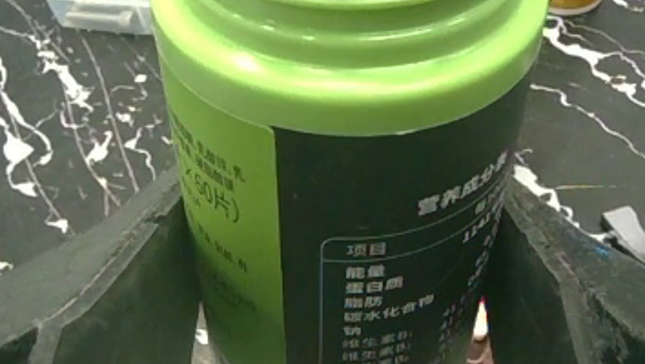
- measured depth of the spot at pixel (143,142): 0.44 metres
- more distant: the spot at pixel (252,30) or the spot at pixel (640,111): the spot at pixel (640,111)
- the spot at pixel (252,30) distance from the spot at pixel (440,35): 0.02 metres
- nearer item, the spot at pixel (343,124) vs the spot at pixel (556,222): the spot at pixel (343,124)
